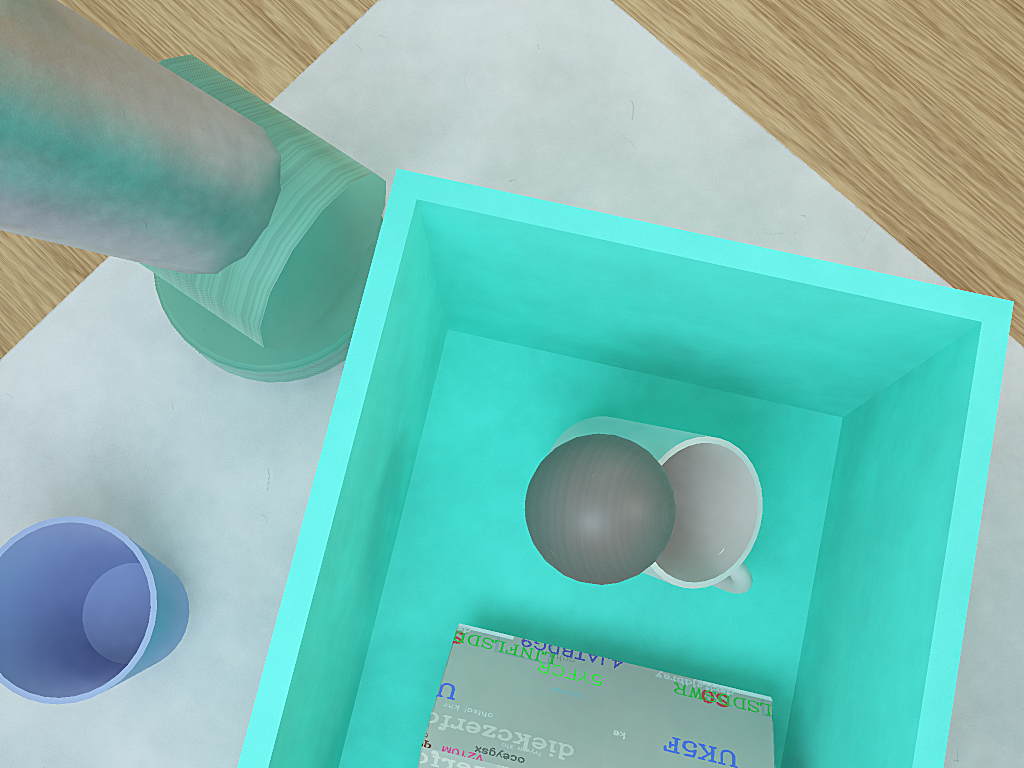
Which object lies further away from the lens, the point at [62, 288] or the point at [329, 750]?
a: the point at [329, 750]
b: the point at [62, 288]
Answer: b: the point at [62, 288]
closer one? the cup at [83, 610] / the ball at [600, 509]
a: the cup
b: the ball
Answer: b: the ball
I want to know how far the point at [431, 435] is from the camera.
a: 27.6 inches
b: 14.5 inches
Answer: a: 27.6 inches
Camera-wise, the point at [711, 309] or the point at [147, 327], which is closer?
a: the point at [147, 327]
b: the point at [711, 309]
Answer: b: the point at [711, 309]
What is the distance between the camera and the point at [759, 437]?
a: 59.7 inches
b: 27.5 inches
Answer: b: 27.5 inches
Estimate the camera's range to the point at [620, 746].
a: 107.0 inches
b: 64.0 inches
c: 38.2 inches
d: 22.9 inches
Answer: d: 22.9 inches
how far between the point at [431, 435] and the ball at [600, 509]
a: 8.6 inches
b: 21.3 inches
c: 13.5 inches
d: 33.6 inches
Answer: a: 8.6 inches
